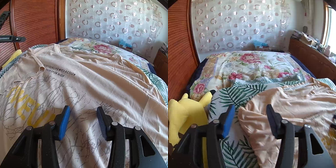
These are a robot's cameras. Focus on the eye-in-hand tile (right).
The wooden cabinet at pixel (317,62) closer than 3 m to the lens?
Yes
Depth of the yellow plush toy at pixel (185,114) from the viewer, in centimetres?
About 22.0 cm
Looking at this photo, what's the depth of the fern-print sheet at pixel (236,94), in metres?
About 0.240 m
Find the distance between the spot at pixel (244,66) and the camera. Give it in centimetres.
About 86.2 cm
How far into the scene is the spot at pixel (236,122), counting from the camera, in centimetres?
About 17.6 cm
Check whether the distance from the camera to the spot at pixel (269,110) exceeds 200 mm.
No
